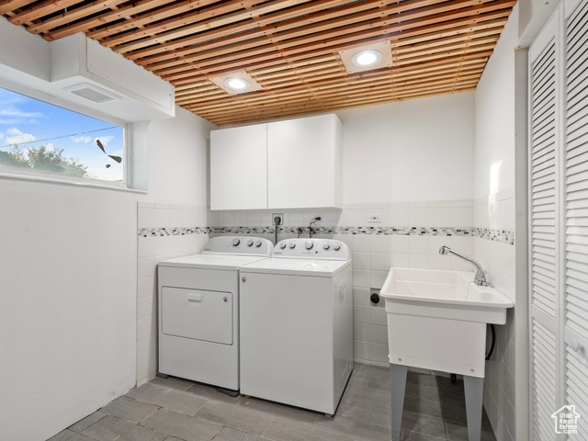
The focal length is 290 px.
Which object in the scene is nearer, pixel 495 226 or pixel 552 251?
pixel 552 251

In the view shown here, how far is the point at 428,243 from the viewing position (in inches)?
97.8

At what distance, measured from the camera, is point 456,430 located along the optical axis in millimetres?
1792

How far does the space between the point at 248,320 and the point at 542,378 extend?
5.45 ft

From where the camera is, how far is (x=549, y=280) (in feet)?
4.11

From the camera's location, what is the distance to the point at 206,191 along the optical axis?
122 inches

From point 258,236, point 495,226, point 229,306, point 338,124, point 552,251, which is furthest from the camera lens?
point 258,236

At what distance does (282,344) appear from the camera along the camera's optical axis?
2.01 m

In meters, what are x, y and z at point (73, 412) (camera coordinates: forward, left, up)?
(1.86, 1.42, -1.24)

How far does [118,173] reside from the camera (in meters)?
2.35

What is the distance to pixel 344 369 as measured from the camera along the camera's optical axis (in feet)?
7.39

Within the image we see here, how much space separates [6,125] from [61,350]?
139cm

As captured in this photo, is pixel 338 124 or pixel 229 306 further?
pixel 338 124

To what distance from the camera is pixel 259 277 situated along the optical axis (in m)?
2.08

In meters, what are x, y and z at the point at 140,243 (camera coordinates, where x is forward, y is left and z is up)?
(2.32, 1.23, -0.19)

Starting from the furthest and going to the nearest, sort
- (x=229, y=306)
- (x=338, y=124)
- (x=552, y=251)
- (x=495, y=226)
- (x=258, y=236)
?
(x=258, y=236) > (x=338, y=124) > (x=229, y=306) > (x=495, y=226) > (x=552, y=251)

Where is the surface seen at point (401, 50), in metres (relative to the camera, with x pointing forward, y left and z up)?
(1.81, -0.67, 1.06)

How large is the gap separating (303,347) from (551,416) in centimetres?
126

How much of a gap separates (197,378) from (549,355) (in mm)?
2231

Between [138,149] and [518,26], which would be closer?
[518,26]

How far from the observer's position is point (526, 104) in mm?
1480

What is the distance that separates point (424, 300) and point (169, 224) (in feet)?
7.00

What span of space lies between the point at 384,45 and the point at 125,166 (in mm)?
2136
